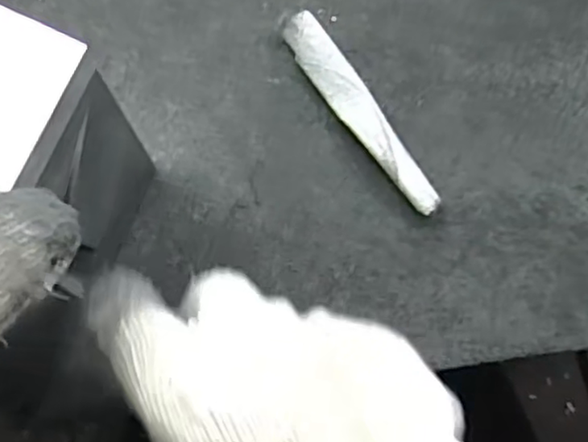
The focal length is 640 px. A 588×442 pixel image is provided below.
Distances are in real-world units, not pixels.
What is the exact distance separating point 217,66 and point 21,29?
14.5 centimetres

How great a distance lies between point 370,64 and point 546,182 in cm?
10.8

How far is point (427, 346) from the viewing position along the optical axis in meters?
0.312

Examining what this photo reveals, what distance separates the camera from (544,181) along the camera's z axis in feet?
1.087

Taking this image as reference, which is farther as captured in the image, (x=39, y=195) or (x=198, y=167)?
(x=198, y=167)

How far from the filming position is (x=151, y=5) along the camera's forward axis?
0.339 m

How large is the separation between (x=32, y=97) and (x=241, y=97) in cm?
14.8

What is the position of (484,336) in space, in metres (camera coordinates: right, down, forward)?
(0.093, 0.056, 0.314)

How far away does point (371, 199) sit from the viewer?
0.325 metres

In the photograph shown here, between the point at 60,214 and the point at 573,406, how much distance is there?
41.57 inches

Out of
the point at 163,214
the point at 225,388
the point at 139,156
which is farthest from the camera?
the point at 163,214

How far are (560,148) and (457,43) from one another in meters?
0.076

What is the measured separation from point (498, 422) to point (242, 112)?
1.025 feet

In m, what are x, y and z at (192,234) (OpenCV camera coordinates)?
(-0.051, 0.007, 0.320)

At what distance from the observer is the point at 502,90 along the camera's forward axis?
33.9 centimetres

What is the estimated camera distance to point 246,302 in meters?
0.214

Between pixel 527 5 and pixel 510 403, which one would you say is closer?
pixel 527 5

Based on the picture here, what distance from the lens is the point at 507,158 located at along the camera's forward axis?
33.3 cm

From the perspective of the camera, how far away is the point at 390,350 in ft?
0.684

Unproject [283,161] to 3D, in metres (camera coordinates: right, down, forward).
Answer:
(-0.006, -0.030, 0.327)

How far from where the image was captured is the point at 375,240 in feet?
1.053

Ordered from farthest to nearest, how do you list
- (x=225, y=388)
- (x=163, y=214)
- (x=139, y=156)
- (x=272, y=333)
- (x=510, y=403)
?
(x=510, y=403)
(x=163, y=214)
(x=139, y=156)
(x=272, y=333)
(x=225, y=388)

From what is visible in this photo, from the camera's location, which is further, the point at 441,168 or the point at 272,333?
the point at 441,168
